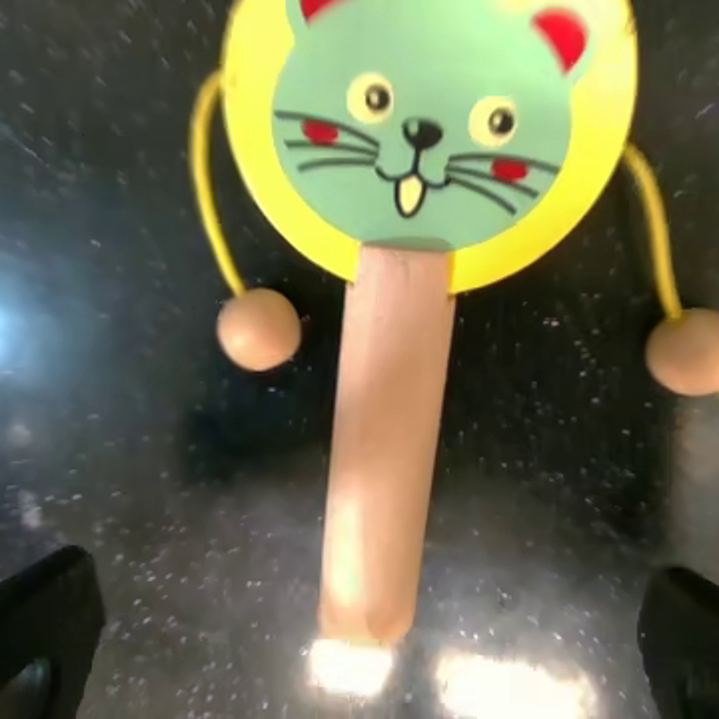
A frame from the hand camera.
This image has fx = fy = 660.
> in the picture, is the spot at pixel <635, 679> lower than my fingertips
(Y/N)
Y
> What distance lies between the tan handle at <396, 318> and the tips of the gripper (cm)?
4 centimeters
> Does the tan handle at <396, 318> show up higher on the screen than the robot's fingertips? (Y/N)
Y
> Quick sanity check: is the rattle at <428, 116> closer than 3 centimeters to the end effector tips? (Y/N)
N
